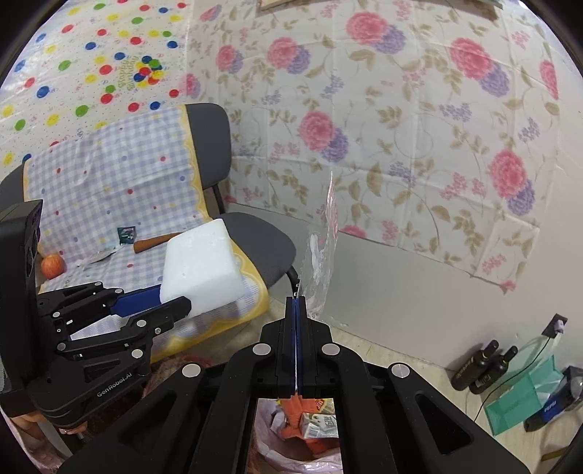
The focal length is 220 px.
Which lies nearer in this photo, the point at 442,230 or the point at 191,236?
the point at 191,236

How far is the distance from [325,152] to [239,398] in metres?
0.593

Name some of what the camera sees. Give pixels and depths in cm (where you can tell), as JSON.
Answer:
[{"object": "pink liner", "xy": [265, 419], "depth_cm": 40.4}, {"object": "teal bag", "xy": [525, 397]}, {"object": "grey chair", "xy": [262, 237], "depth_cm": 47.5}, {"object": "clear plastic package", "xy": [323, 263]}, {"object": "apple", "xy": [52, 265]}]

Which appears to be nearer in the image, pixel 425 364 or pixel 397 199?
pixel 397 199

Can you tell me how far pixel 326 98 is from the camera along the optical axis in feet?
1.570

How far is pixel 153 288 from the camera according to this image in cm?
16.1

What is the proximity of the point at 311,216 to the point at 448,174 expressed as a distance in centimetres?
40.9

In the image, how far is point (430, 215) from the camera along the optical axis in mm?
470

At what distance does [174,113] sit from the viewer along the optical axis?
19.76 inches

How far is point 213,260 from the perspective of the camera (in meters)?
0.179

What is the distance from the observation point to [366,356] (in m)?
0.716

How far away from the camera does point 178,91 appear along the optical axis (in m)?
0.685

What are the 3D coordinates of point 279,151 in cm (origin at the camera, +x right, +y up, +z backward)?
(-4.3, 29.2, -63.0)

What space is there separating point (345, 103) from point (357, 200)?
0.257 m

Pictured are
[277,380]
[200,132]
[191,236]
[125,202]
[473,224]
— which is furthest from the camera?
[200,132]

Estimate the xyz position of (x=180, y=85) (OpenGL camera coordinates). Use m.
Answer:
(-0.484, 0.695, -0.674)

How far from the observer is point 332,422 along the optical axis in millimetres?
370

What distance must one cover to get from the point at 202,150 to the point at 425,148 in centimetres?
58.3
